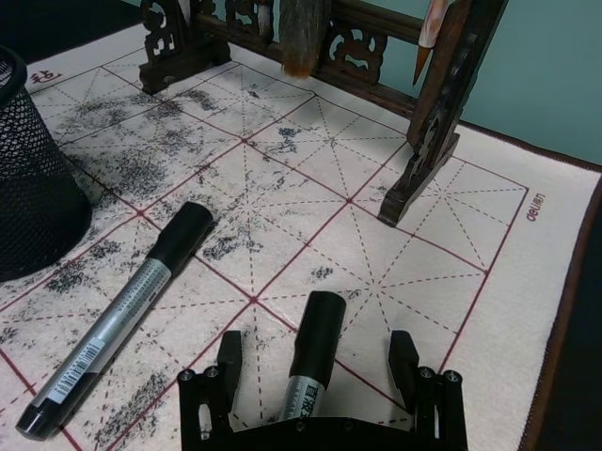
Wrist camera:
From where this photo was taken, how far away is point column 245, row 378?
18 centimeters
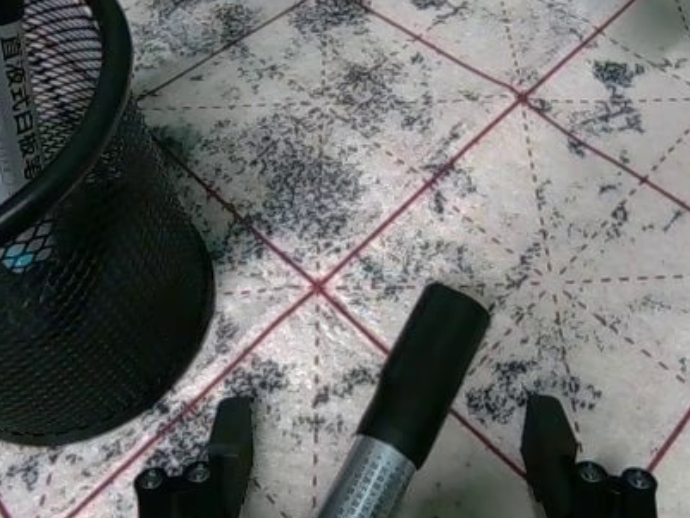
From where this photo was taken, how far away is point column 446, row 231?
21 centimeters
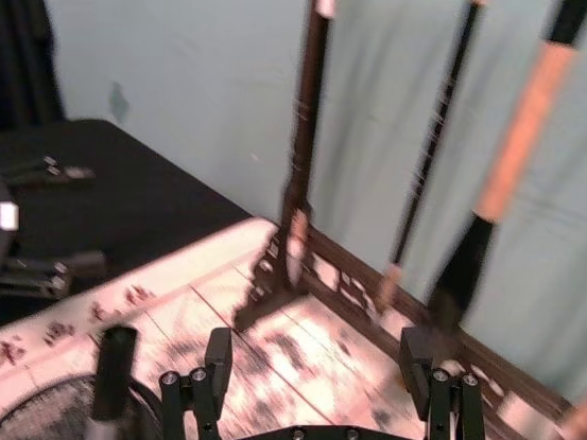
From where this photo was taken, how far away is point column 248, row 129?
62 centimeters
